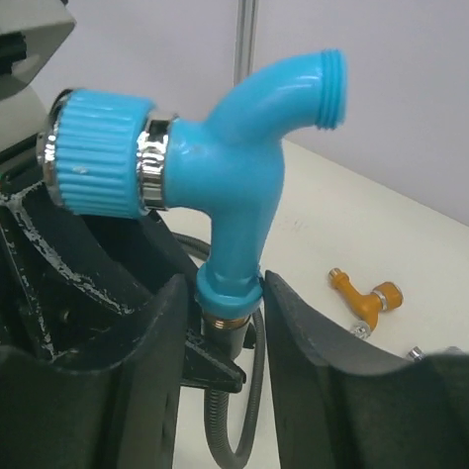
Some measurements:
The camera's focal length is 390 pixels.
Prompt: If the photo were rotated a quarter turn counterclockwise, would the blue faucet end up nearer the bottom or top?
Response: bottom

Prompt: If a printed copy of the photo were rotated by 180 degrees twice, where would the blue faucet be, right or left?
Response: left

